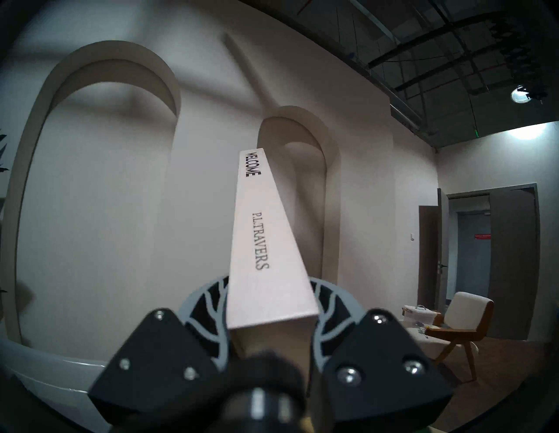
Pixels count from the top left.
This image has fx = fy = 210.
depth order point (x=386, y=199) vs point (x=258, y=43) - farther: Point (x=386, y=199).
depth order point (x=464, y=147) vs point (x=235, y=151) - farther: Point (x=464, y=147).
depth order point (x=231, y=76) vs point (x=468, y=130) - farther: Point (x=468, y=130).
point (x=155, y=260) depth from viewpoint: 3.3 feet.
